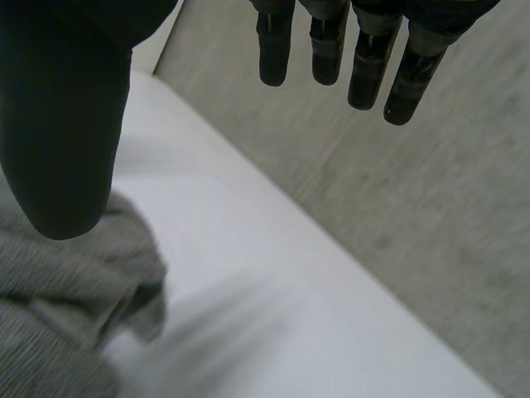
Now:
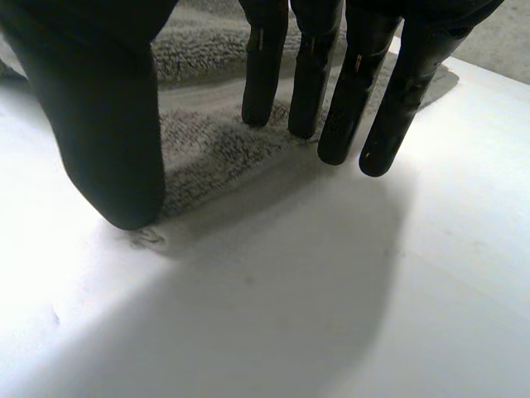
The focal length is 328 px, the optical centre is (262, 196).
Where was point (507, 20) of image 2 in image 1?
[416, 272]
